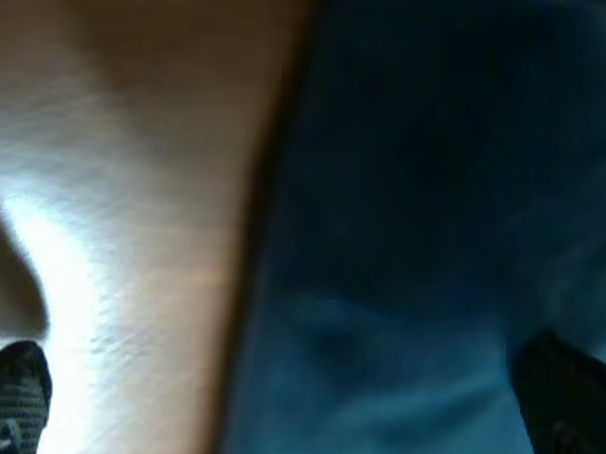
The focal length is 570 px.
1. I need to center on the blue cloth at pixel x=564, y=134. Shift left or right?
right
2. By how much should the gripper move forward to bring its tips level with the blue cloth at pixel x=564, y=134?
about 49 mm
